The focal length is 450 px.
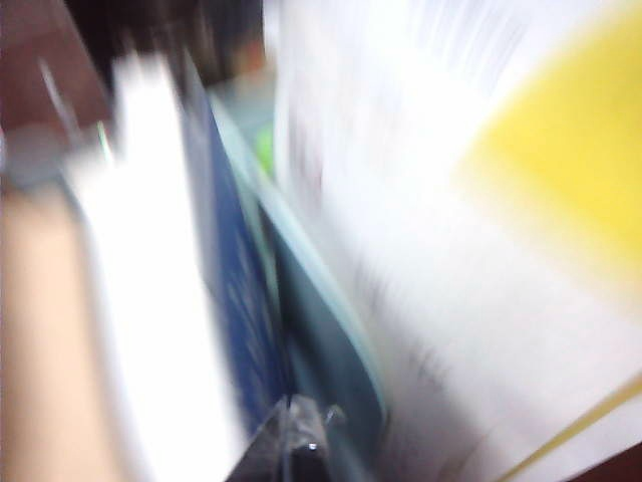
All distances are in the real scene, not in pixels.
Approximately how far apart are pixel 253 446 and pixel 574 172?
90 millimetres

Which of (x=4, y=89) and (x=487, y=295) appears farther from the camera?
(x=4, y=89)

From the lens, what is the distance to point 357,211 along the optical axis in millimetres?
182

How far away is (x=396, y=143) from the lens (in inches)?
5.99

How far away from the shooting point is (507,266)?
0.414ft

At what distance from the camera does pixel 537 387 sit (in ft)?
0.433

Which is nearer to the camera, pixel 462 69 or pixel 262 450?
pixel 262 450

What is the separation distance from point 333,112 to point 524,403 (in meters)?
0.124

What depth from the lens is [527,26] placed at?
108 millimetres

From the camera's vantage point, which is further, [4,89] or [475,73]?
[4,89]

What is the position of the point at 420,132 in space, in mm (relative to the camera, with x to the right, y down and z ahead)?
(28, -34, 142)

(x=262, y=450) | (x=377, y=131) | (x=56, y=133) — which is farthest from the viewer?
(x=56, y=133)

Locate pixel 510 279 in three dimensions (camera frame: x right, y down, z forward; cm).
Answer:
(5.0, 1.0, 12.7)

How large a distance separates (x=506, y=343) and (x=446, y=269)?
28 millimetres

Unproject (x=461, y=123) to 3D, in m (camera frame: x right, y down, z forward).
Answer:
(0.037, -0.033, 0.128)

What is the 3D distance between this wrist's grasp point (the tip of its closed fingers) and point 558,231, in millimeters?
78

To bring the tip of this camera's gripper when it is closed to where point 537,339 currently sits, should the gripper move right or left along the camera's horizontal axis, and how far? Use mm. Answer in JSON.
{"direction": "right", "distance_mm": 66}

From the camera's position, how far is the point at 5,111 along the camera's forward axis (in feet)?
1.823

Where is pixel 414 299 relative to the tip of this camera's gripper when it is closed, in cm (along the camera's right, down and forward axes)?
(4.0, -1.7, 7.0)

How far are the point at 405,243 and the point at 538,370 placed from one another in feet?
0.187

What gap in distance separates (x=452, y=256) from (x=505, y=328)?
2.6 cm

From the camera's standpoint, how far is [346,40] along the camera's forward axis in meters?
0.166

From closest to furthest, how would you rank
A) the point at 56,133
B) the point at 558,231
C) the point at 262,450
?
the point at 262,450
the point at 558,231
the point at 56,133

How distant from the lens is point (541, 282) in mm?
119

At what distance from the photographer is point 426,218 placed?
0.147m
